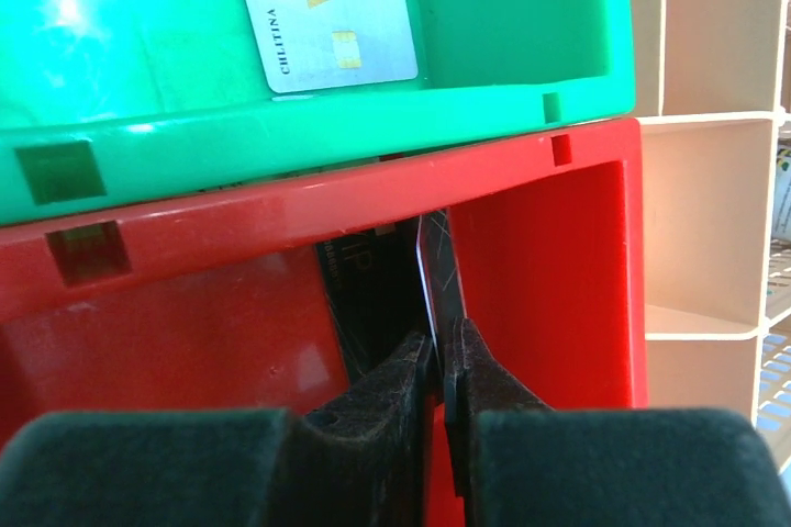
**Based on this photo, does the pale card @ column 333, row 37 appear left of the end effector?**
yes

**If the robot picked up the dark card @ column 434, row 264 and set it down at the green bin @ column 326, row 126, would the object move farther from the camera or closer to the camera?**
closer

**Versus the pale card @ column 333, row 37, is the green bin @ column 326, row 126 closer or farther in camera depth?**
closer

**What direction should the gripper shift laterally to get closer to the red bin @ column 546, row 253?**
right

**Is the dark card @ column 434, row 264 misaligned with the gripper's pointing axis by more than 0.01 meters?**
yes

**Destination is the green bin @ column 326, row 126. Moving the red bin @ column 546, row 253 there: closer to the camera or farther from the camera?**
closer

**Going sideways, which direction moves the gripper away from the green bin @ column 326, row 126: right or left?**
right

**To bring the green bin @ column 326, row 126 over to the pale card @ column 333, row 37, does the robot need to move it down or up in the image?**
up

